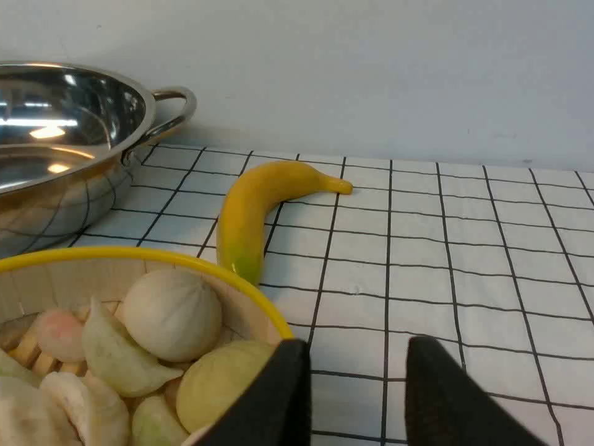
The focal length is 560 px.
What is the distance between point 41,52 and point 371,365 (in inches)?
17.40

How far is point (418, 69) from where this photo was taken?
1.622 ft

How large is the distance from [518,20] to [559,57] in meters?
0.05

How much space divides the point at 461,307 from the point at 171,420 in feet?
0.62

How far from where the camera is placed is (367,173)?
50.9 centimetres

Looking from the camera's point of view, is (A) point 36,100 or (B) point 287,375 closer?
(B) point 287,375

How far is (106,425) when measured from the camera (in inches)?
9.50

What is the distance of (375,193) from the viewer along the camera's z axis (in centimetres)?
47.8

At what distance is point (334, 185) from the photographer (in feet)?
1.55

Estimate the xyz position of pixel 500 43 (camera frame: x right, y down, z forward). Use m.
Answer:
(0.173, -0.153, 0.469)

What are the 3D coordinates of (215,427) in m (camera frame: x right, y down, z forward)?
(-0.012, 0.030, 0.082)

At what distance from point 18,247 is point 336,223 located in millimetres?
216

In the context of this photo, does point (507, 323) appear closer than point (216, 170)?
Yes

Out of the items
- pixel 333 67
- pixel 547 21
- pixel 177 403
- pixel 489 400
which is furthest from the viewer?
pixel 333 67

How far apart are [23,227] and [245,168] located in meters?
0.21

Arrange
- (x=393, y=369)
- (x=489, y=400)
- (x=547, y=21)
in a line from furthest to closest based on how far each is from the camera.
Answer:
1. (x=547, y=21)
2. (x=393, y=369)
3. (x=489, y=400)

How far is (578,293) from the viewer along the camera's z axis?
0.36 m

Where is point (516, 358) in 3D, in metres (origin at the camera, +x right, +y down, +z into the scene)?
(0.125, 0.078, 0.311)

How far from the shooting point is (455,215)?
0.45 m

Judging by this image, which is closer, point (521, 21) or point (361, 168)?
point (521, 21)

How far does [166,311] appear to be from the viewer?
26.9cm

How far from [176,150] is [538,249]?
340 mm

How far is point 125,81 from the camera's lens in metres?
0.48
